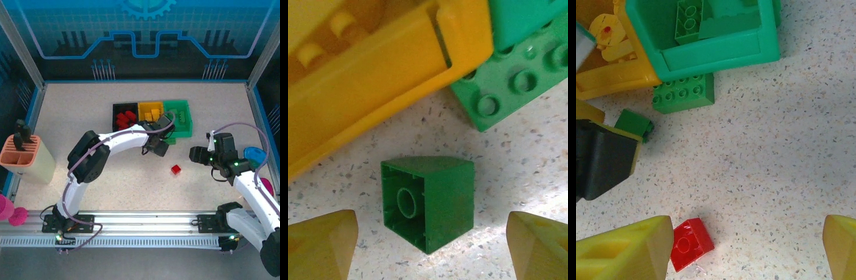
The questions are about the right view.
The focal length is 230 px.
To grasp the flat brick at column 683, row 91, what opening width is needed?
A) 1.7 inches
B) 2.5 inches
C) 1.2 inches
C)
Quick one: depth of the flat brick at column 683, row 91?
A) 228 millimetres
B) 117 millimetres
A)
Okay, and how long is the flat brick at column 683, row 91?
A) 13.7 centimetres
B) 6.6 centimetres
B)
